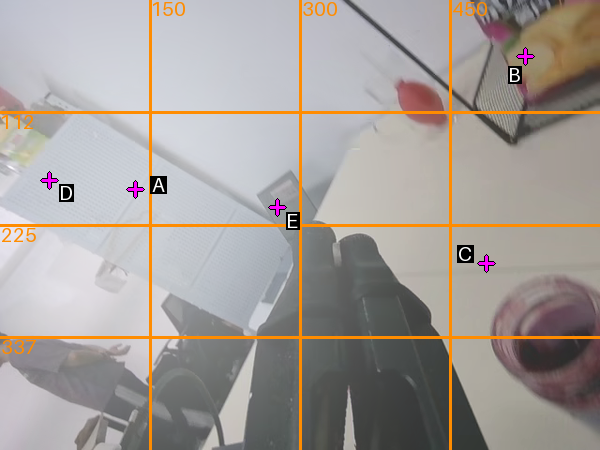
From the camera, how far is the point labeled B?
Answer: 317 millimeters
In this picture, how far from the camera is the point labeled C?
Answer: 323 millimeters
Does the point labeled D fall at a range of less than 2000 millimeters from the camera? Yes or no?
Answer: yes
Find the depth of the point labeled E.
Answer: 1248 millimeters
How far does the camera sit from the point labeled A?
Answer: 1440 millimeters
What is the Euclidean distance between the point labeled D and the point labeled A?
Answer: 291 millimeters
